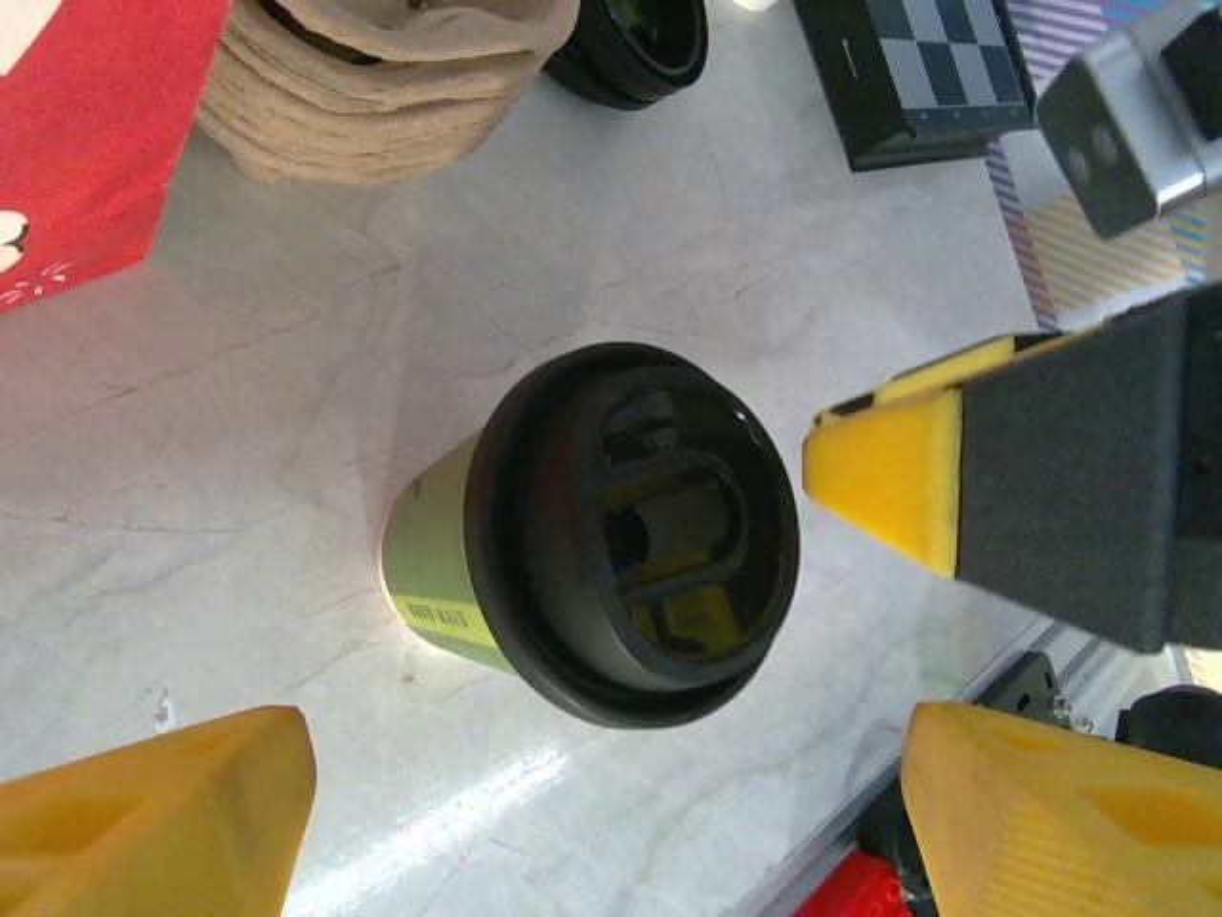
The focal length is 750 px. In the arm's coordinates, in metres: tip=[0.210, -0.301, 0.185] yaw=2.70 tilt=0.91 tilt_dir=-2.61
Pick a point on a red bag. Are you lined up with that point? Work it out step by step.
Red bag: pixel (100, 75)
Spot straight below the gripper: (275, 696)
Offset right in the image ~ -0.066 m
Offset up in the image ~ 0.111 m
Image right, in the arm's axes = (cos(yaw), sin(yaw)) = (cos(2.70), sin(2.70)) = (-0.904, 0.427)
Image up, in the arm's axes = (-sin(yaw), cos(yaw)) = (-0.427, -0.904)
Move = offset right * image right + offset up * image up = -0.066 * (-0.904, 0.427) + 0.111 * (-0.427, -0.904) = (0.012, -0.129) m
New position = tip + move = (0.210, -0.301) + (0.012, -0.129) = (0.222, -0.430) m
Distance to move = sqrt(0.012**2 + (-0.129)**2) = 0.130 m
Lined up (within 0.02 m)? 0.130 >= 0.02, so no
